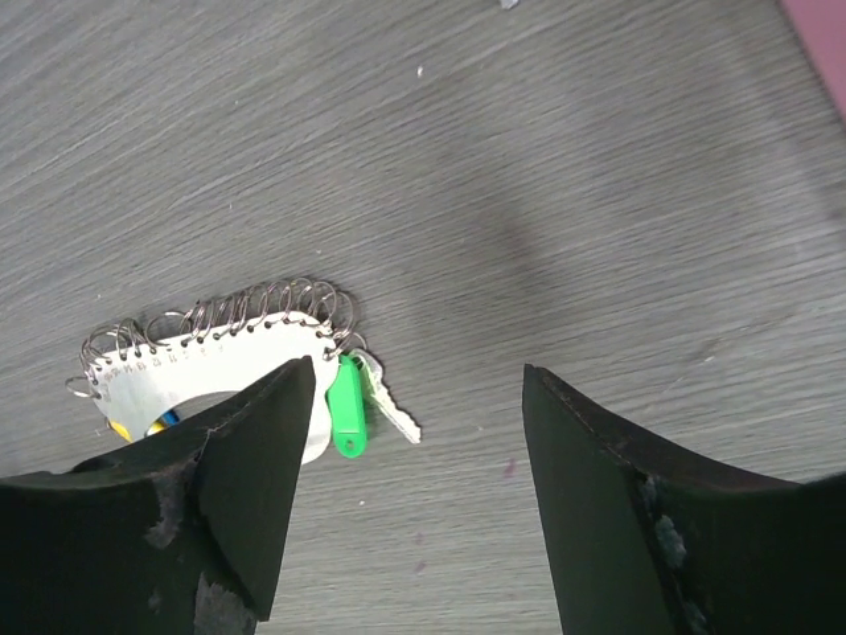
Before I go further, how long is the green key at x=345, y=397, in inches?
It comes to about 1.8 in.

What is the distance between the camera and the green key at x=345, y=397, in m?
Its depth is about 0.243 m.

